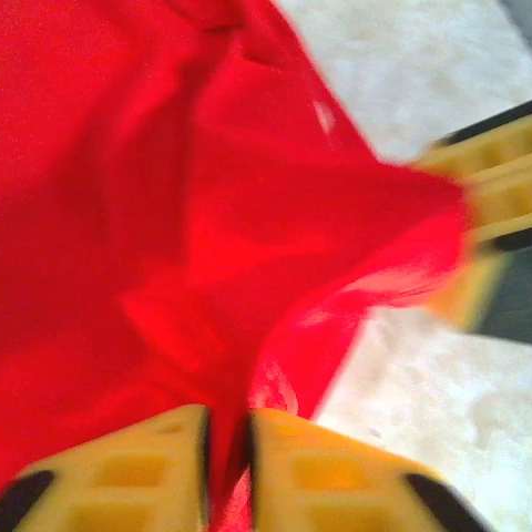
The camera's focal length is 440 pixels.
[request] What three-part shift, in the hand's frame, reaches the red cloth at x=141, y=221?
[reply] The move is 4 cm left, 1 cm up and 11 cm forward.
